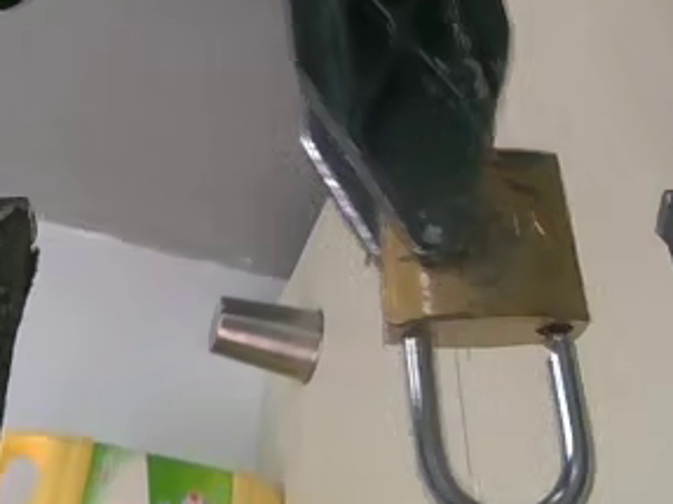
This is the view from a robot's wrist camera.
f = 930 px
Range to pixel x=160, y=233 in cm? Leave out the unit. 88.0
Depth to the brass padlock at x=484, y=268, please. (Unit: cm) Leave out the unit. 11.2
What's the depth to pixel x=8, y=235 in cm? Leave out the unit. 9.4
